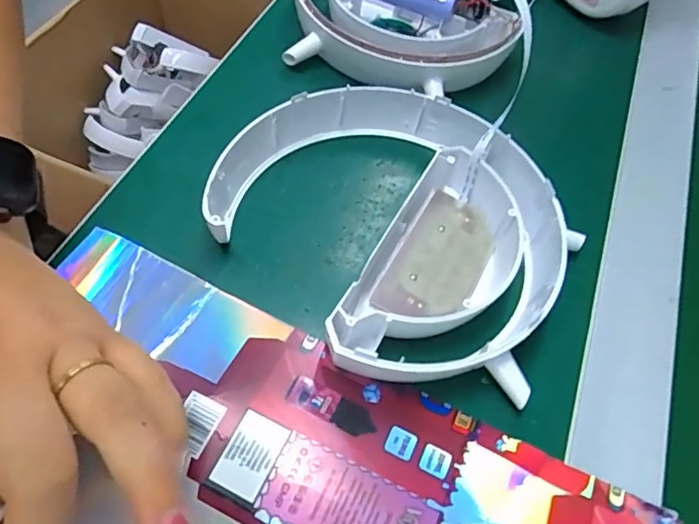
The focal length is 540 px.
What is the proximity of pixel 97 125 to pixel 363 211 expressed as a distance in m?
0.712

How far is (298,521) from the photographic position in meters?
0.203

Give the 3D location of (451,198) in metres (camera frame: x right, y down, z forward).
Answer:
(0.055, -0.034, 0.291)

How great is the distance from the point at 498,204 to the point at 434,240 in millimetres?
37

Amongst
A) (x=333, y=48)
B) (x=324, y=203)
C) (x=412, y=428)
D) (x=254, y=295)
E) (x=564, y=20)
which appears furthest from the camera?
(x=564, y=20)

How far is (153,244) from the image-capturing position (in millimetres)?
260

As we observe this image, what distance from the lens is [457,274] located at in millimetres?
260

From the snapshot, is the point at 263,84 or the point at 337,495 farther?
the point at 263,84

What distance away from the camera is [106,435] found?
16.2 cm

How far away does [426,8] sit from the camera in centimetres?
32.4

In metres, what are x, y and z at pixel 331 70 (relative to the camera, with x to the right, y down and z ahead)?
(-0.011, -0.122, 0.345)

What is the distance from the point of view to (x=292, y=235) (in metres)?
0.276

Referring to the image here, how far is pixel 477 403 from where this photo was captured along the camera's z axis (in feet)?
0.784

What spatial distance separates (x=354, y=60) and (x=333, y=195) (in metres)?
0.092

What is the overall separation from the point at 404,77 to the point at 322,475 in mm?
227

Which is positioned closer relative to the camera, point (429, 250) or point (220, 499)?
point (220, 499)

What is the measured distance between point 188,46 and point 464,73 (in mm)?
671

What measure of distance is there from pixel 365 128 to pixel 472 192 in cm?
7.4

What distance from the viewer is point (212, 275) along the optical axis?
25.6 centimetres

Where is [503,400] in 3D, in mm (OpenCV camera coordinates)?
(69, 62, 241)

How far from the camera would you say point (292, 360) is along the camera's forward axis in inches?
9.39

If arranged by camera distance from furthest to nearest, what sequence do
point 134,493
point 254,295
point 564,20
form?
point 564,20, point 254,295, point 134,493

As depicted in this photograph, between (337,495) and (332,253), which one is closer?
(337,495)
